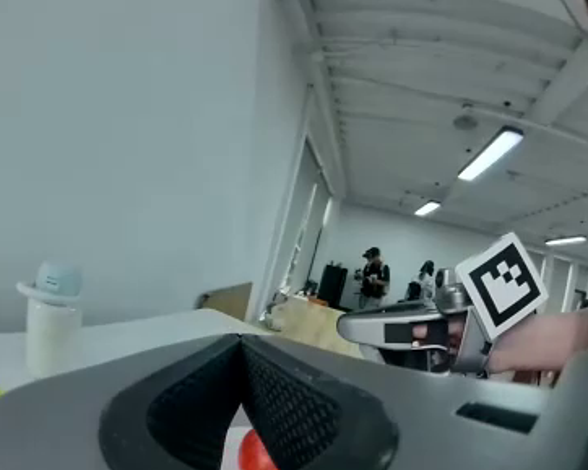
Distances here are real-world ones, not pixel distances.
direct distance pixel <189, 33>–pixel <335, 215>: 4.398 meters
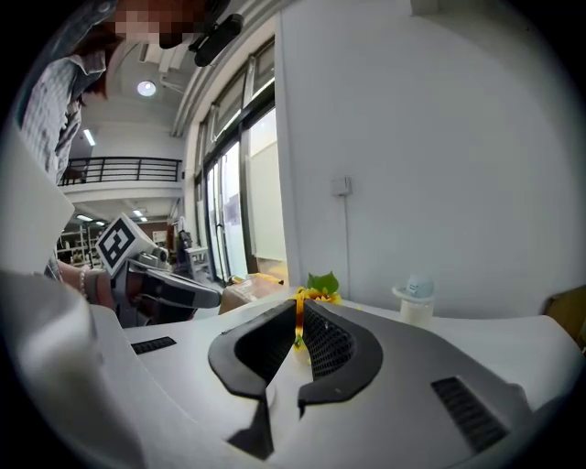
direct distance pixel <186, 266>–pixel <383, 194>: 3.921 meters
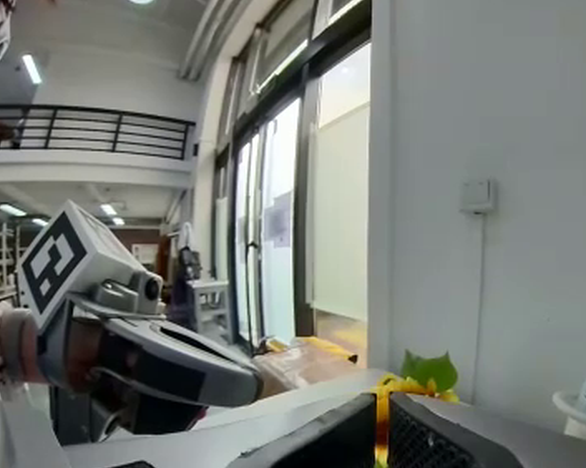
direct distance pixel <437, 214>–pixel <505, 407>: 0.548 meters
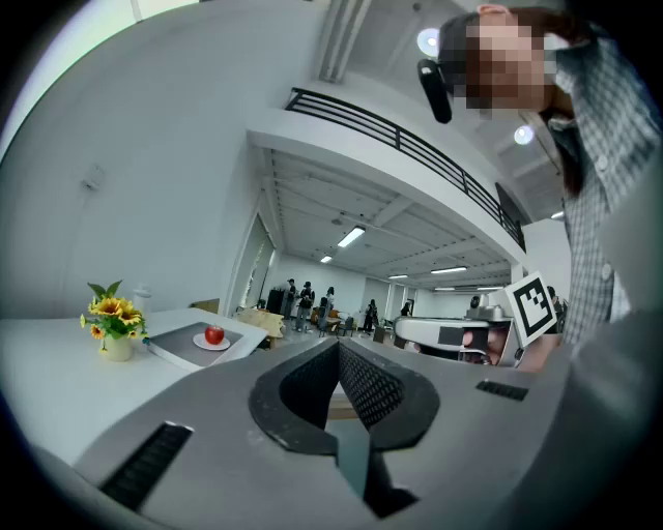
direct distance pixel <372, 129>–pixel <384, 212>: 1.284 meters
